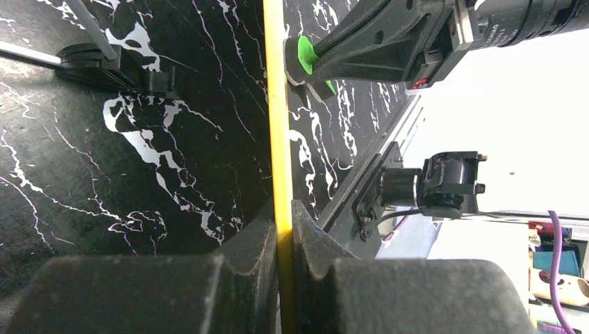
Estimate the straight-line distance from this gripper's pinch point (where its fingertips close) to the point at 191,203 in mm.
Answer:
108

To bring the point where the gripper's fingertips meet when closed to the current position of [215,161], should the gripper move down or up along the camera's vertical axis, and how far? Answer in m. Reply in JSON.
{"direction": "up", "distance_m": 0.024}

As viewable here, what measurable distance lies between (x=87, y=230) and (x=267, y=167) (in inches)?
6.30

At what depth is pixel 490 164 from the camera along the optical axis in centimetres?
38.9

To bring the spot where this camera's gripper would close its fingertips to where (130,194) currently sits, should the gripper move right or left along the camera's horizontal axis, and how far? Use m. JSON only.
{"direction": "left", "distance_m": 0.101}

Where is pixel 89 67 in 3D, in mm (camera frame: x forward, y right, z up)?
(151, -102, 52)

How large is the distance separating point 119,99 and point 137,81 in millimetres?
21

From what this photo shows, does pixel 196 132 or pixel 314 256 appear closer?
pixel 314 256

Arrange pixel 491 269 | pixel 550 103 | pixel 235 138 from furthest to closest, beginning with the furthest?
pixel 550 103
pixel 235 138
pixel 491 269

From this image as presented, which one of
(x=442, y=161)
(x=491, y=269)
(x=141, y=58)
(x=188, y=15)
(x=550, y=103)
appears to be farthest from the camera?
(x=550, y=103)

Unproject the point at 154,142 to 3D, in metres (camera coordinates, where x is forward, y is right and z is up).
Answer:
(0.207, -0.093, 0.019)

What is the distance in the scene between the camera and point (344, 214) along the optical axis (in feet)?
1.37

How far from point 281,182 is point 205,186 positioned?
150 mm

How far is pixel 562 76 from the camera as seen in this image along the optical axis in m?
0.53

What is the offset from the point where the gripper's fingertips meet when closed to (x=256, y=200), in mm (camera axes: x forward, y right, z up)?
(135, -28, -11)

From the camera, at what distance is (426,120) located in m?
0.70

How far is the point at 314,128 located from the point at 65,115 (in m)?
0.25

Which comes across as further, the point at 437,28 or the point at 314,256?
the point at 437,28

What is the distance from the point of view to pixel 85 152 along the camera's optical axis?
6.86 inches

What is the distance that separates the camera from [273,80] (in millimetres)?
103

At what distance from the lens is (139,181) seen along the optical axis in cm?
19.9

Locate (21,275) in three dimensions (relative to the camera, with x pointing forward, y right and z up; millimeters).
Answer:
(152, -137, -54)

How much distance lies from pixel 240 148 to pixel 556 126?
643 mm

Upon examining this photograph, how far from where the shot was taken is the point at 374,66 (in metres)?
0.23

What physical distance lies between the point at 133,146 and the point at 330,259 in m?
0.17

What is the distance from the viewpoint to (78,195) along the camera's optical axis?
17.2 centimetres

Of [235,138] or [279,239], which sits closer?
[279,239]
